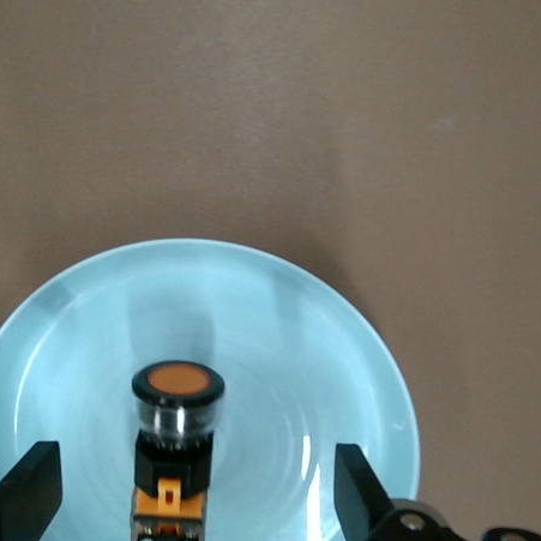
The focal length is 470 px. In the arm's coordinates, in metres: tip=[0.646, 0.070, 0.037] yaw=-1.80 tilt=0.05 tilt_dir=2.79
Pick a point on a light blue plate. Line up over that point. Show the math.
Light blue plate: at (314, 383)
Where the gripper would land: (199, 459)
Error right in the picture ≈ 0.048 m
Error up in the picture ≈ 0.018 m
Picture right, in the arm's axes = (cos(yaw), sin(yaw)) = (cos(-1.80), sin(-1.80)) = (-0.227, -0.974)
Picture up, in the arm's axes = (-sin(yaw), cos(yaw)) = (0.974, -0.227)
Move = error right × picture right + error up × picture up = 0.048 × (-0.227, -0.974) + 0.018 × (0.974, -0.227) = (0.007, -0.051) m
Target = tip + move = (0.646, 0.070) + (0.007, -0.051) = (0.653, 0.019) m
Length of the move = √(0.007² + (-0.051)²) = 0.051 m
Lined up before the move (within 0.02 m)? 0.051 ≥ 0.02, so no
